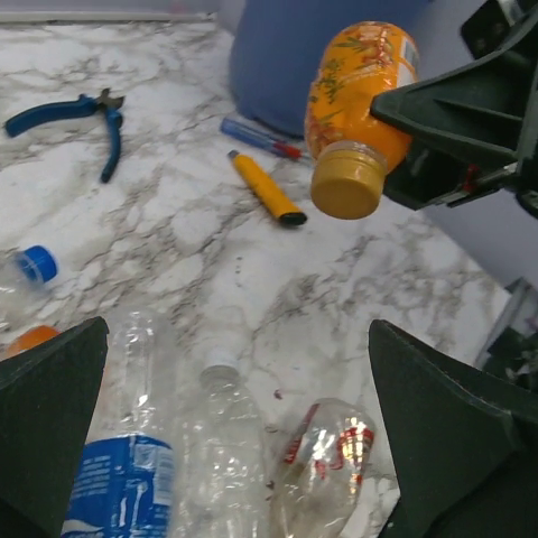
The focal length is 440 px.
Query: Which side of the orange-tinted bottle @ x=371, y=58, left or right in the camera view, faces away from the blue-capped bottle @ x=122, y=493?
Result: right
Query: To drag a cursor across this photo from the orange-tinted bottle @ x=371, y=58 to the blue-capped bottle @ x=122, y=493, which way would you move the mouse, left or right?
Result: left
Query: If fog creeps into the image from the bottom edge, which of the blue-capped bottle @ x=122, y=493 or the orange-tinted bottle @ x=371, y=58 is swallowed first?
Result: the blue-capped bottle
